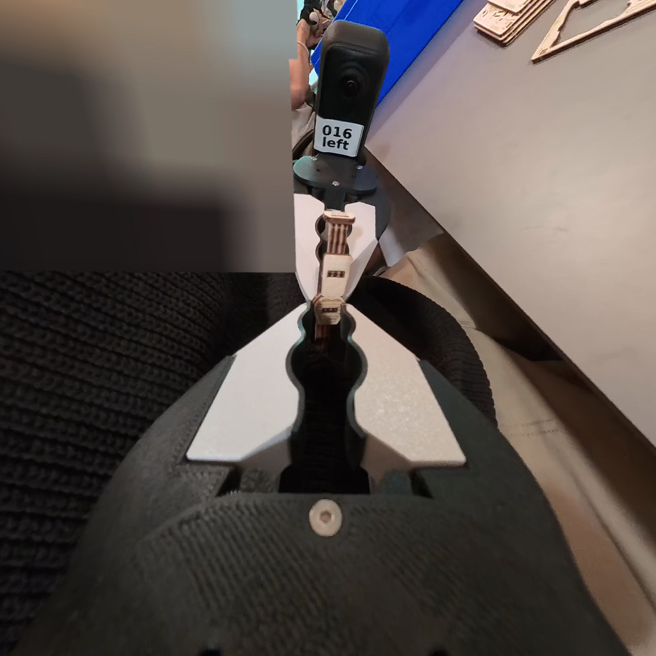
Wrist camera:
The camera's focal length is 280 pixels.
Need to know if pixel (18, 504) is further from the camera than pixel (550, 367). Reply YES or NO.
NO
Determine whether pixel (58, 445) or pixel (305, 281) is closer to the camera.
pixel (58, 445)
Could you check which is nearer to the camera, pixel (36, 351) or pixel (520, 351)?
pixel (36, 351)
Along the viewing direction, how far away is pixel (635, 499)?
13.5 centimetres
